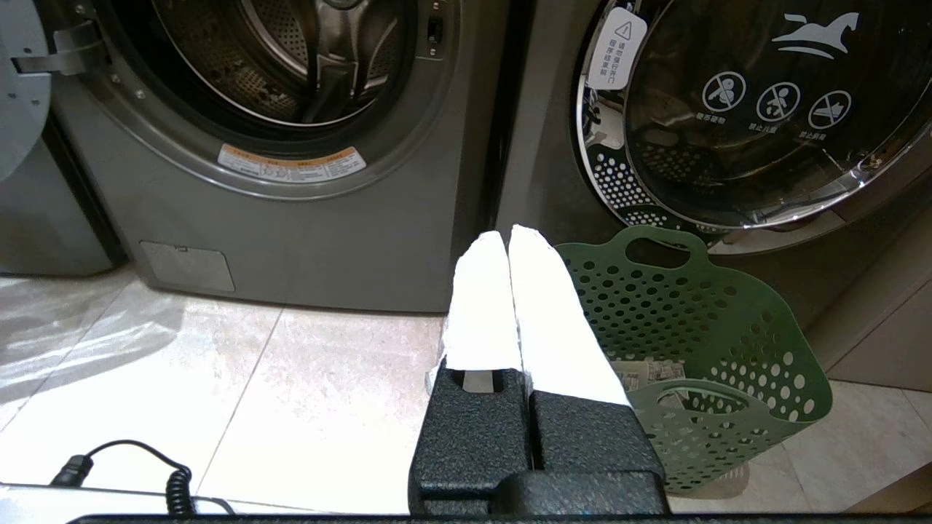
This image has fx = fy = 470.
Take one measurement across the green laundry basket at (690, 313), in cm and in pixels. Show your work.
Actual span ≈ 36.2 cm
Edges: (649, 226), (756, 454)
Span in the image = √((756 − 649)² + (454 − 226)²) = 252 px
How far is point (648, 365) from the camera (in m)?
0.90
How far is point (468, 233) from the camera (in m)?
0.88
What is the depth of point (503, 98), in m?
0.72
